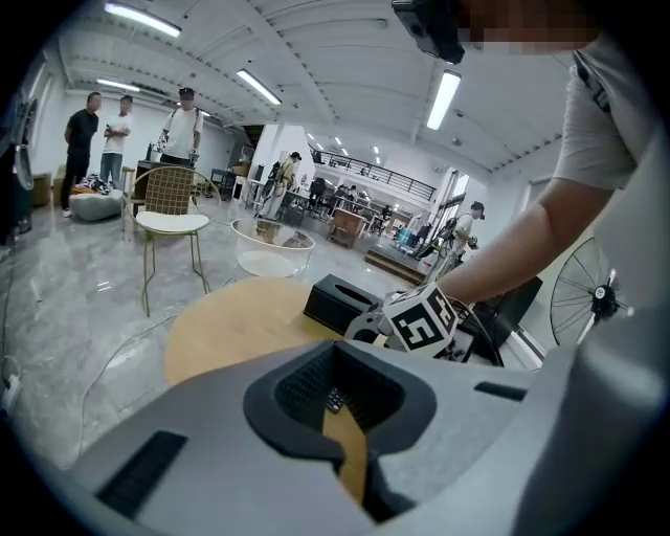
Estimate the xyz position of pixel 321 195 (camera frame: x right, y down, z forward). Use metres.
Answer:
(-0.257, -1.880, 4.274)

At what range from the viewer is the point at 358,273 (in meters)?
2.345

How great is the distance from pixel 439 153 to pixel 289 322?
4.083 meters

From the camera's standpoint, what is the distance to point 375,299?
1.446 ft

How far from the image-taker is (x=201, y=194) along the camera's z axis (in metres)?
3.506

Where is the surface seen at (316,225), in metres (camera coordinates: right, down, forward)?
(-0.369, -0.926, 3.995)

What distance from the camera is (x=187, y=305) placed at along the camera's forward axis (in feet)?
2.401

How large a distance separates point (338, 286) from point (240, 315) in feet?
0.880

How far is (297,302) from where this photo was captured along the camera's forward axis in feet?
1.519

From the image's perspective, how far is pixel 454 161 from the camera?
2511 mm

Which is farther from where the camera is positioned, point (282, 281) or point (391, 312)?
point (282, 281)

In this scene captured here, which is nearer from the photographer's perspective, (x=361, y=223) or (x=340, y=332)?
(x=340, y=332)

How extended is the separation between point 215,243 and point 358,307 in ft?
6.089

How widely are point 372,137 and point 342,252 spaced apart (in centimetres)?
274.8

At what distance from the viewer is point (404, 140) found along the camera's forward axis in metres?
2.751

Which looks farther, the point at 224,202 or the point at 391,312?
the point at 224,202

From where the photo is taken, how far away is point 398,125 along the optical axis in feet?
8.257

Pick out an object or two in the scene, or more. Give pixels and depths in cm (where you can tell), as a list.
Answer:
- black tissue box [340, 305]: 37.8 cm
- chair [173, 214]
